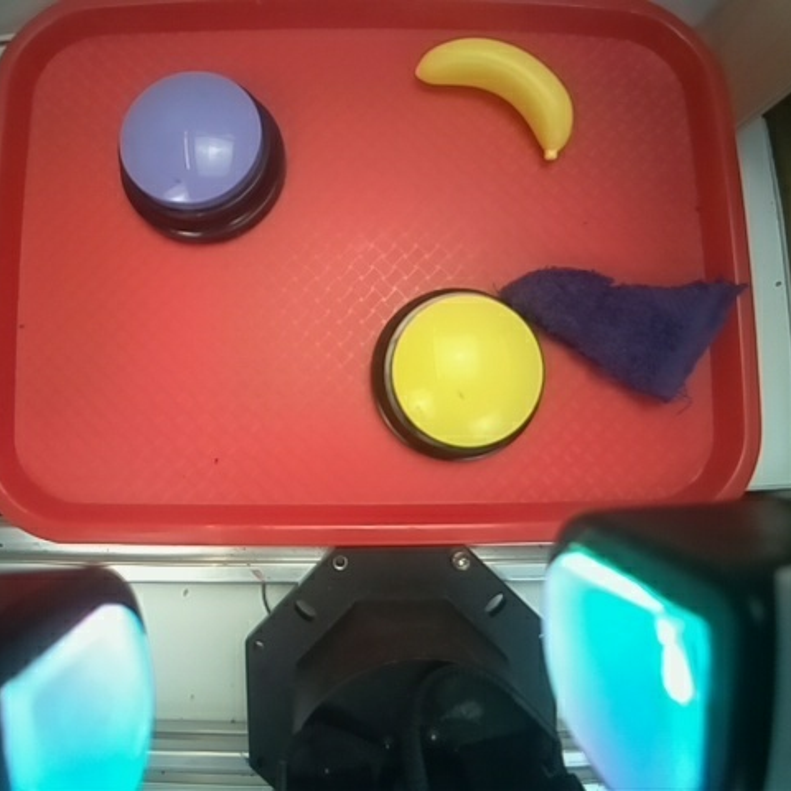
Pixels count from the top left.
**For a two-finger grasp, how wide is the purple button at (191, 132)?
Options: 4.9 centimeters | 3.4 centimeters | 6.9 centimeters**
6.9 centimeters

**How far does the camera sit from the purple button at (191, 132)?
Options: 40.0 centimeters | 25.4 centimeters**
25.4 centimeters

